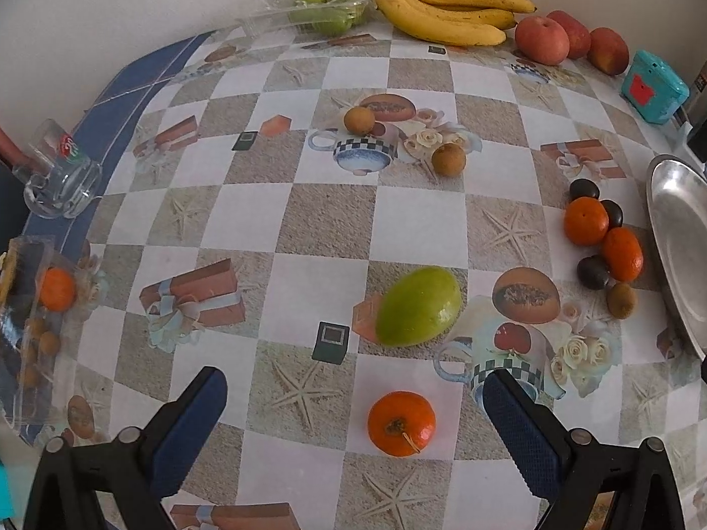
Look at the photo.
**From the camera's view, to reach the orange located at <586, 216>, which way must the small brown fruit located at <359, 120> travel horizontally?**
Right

**On the screen, to get to the orange located at <586, 216>, which vertical direction does the small brown fruit located at <359, 120> need to take?**
Down

**in this photo, which way does the orange located at <586, 216> have to slide to end up at the green fruit located at <423, 302>: right or left?**
Left

**Answer up or down. In the frame, which way is the small brown fruit located at <359, 120> from the green fruit located at <423, 302>?**
Up

**Is the green fruit located at <423, 302> narrow enough for fingers limited to a 5.1 centimeters opening?**
Yes

